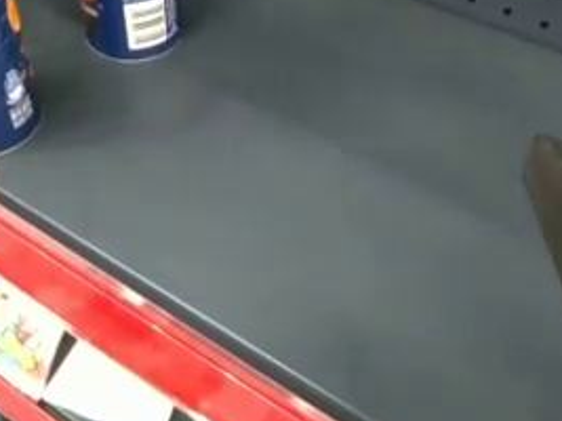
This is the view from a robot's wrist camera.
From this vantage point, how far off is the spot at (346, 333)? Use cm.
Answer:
31.7 centimetres
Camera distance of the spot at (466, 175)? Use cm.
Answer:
38.4 centimetres
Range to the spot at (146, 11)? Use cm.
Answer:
40.2 centimetres
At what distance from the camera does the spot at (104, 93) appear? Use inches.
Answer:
16.0 inches
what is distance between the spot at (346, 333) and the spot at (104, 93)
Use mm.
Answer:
204 millimetres
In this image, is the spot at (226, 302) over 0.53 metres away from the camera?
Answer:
no
